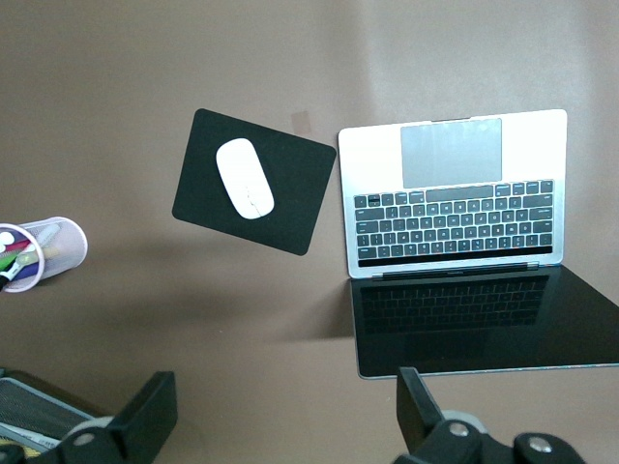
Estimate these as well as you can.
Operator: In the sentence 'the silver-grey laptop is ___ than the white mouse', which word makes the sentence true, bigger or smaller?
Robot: bigger
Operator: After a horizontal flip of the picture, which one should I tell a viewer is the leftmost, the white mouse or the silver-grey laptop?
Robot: the silver-grey laptop
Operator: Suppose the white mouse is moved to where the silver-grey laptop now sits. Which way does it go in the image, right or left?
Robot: right
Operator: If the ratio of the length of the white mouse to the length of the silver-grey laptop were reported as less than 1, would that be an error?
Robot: no
